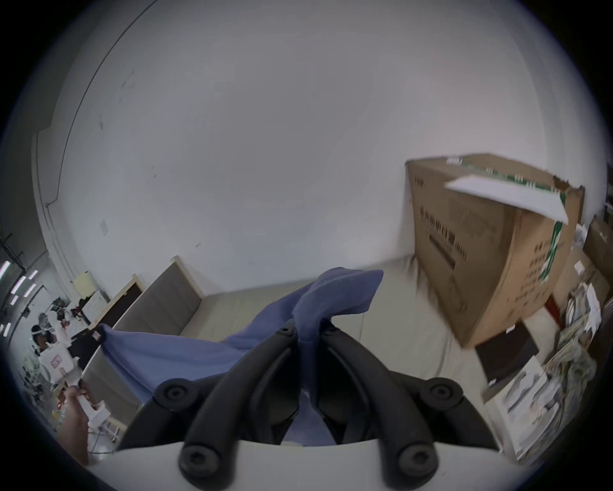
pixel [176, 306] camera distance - 97.5 centimetres.
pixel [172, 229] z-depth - 101.2 centimetres.
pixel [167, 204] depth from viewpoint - 92.0 centimetres.
